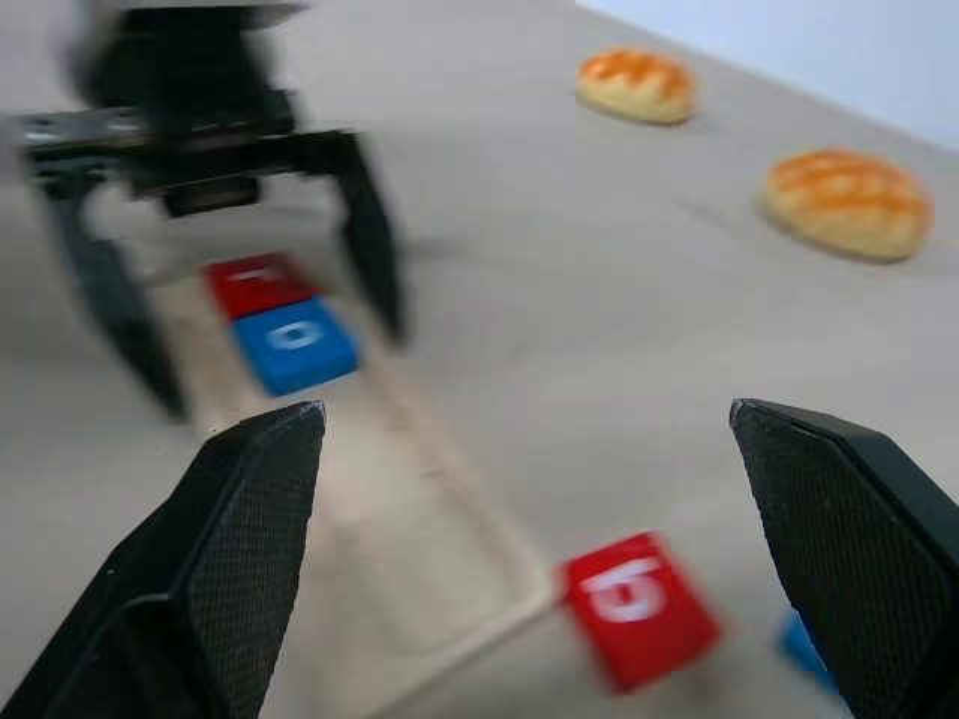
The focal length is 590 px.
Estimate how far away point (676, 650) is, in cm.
13.4
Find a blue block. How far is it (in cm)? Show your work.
Location: (297, 348)
Endpoints: (248, 361), (343, 331)
Apparent size = √((343 - 248)² + (361 - 331)²) = 100 px
Physical size ≈ 3.1 cm
Depth = focal length · physical size / apparent size = 590 · 3.1 / 100 = 18.3 cm
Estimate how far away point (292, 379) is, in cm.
18.4
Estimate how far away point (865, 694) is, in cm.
6.9
